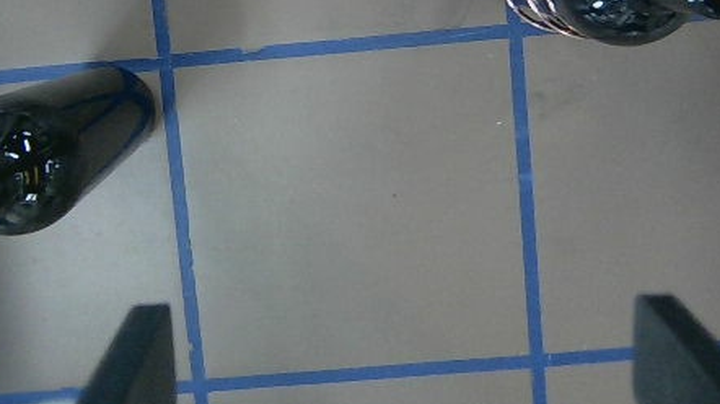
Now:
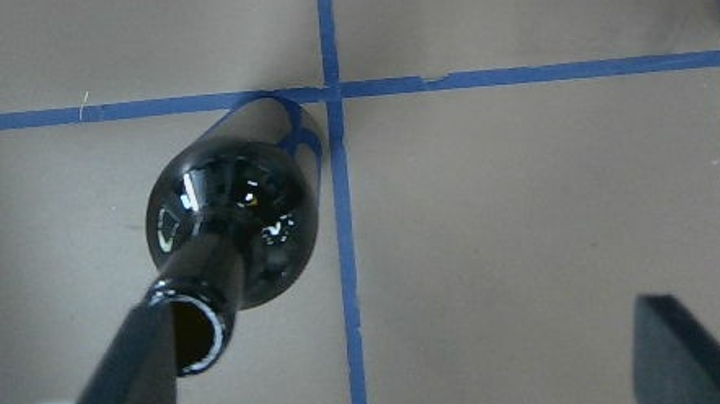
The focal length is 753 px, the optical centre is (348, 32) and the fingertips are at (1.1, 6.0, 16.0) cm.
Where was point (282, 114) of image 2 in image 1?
[107, 81]
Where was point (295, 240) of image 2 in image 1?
[60, 179]
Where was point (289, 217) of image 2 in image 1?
[56, 161]
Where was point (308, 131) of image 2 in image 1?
[141, 96]
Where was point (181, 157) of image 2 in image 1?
out of view
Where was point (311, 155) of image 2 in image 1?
[134, 116]
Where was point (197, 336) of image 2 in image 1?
out of view
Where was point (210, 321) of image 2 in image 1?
out of view
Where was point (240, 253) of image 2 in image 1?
[0, 184]
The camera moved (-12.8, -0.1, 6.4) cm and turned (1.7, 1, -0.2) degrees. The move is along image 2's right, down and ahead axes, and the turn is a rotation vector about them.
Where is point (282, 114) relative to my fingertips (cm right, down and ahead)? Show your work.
Same point in image 1: (107, 81)
Lens distortion: small
Corrected for the turn = (107, 81) rotated by (-1.7, -1, 0.2) degrees = (92, 103)
Parallax in x = 92 − 282 = -190 px
Pixels from centre = 92 − 348 = -256 px
Depth = (focal length × move right − pixels from centre × move ahead) / parallax = (753 × (-12.8) − (-256) × 6.4) / (-190) = (-9638.4 − (-1638.4)) / (-190) = -8000 / (-190) = 42.1 cm
Right of the camera = (x − centre x) × depth / focal length = (282 − 348) × 42.1 / 753 = -3.7 cm
Down from the camera = (y − centre y) × depth / focal length = (114 − 32) × 42.1 / 753 = 4.6 cm
From the fingertips = (right, down, depth) − fingertips = (-3.7, 4.6, 42.1) − (1.1, 6.0, 16.0) = (-4.8, -1.4, 26.1) cm
Is that point where the fingertips would close? no
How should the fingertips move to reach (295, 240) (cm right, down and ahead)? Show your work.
Same point in image 1: (60, 179)
Lens distortion: small
Corrected for the turn = (60, 179) rotated by (-1.7, -1, 0.2) degrees = (42, 202)
Parallax in x = 42 − 295 = -253 px
Pixels from centre = 42 − 348 = -306 px
Depth = (focal length × move right − pixels from centre × move ahead) / parallax = (753 × (-12.8) − (-306) × 6.4) / (-253) = (-9638.4 − (-1958.4)) / (-253) = -7680 / (-253) = 30.4 cm
Right of the camera = (x − centre x) × depth / focal length = (295 − 348) × 30.4 / 753 = -2.1 cm
Down from the camera = (y − centre y) × depth / focal length = (240 − 32) × 30.4 / 753 = 8.4 cm
From the fingertips = (right, down, depth) − fingertips = (-2.1, 8.4, 30.4) − (1.1, 6.0, 16.0) = (-3.2, 2.4, 14.4) cm
Is that point where the fingertips would close? no
